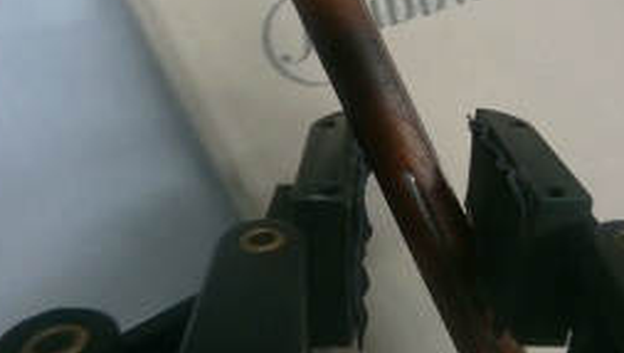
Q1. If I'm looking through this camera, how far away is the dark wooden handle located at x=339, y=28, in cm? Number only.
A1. 8.3

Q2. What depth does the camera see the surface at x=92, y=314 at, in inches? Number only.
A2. 2.6

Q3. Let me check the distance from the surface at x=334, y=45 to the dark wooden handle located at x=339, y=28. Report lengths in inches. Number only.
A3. 0.1

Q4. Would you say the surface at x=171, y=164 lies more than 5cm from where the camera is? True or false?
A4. True

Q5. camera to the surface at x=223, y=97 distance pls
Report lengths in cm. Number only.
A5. 13.6

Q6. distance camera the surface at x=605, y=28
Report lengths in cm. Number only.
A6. 19.1

